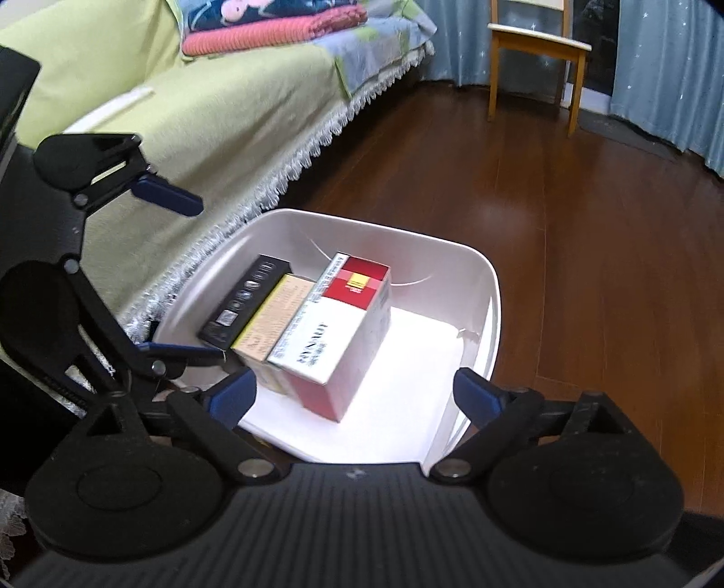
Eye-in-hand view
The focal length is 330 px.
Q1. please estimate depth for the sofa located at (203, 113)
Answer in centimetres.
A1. roughly 45.4 cm

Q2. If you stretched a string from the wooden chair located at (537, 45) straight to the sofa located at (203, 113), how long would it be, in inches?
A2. roughly 46.6 in

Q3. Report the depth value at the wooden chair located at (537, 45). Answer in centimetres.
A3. roughly 86.4 cm

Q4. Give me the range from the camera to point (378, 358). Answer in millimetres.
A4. roughly 375 mm

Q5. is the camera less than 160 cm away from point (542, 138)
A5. yes

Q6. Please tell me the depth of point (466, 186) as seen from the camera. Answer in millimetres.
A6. roughly 880 mm

